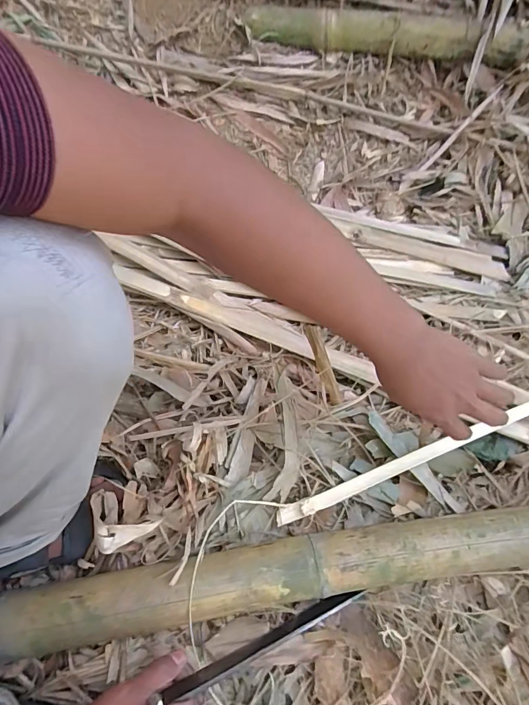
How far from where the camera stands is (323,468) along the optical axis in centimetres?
51.4

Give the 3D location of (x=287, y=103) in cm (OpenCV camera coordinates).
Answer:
(4.2, -48.4, 76.7)

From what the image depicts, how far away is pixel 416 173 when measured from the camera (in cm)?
74.1

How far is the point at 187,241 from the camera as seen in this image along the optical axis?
245 millimetres

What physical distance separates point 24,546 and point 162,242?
0.451 metres

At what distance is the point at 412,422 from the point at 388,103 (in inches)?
24.40

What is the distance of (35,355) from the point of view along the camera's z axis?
0.586ft

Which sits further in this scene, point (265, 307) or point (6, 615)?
point (265, 307)

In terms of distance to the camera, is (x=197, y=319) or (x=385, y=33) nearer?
(x=197, y=319)

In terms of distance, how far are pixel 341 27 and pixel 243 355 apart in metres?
0.671

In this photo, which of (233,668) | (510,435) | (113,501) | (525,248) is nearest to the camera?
(233,668)

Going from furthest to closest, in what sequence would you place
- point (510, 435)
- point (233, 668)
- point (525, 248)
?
point (525, 248)
point (510, 435)
point (233, 668)

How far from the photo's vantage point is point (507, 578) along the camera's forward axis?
0.477 m

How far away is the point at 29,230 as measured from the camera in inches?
6.99

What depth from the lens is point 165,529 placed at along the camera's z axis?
1.440 feet

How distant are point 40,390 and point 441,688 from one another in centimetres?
49.5

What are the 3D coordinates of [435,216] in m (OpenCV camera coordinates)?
(0.315, -0.252, 0.742)

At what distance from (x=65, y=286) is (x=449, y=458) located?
510mm

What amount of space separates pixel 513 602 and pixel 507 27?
0.934 metres

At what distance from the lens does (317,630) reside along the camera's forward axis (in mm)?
433

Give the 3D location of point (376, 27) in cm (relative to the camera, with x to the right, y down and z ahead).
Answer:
(20.8, -61.0, 74.7)

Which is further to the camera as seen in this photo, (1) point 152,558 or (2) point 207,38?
(2) point 207,38

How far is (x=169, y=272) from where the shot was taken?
1.944 ft
